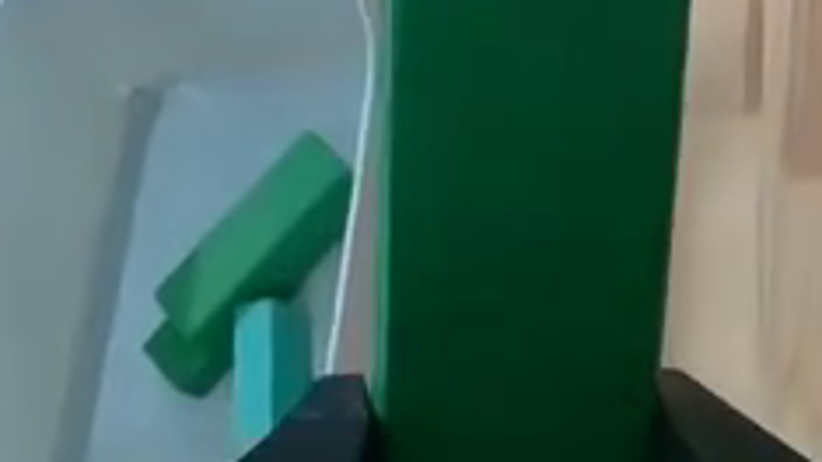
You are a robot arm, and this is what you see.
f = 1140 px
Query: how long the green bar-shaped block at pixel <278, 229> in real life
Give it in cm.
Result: Maybe 7.5 cm.
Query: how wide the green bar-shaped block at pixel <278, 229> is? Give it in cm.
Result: Around 3.3 cm, I'd say.
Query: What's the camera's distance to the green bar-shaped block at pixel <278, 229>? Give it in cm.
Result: The depth is 35.8 cm.
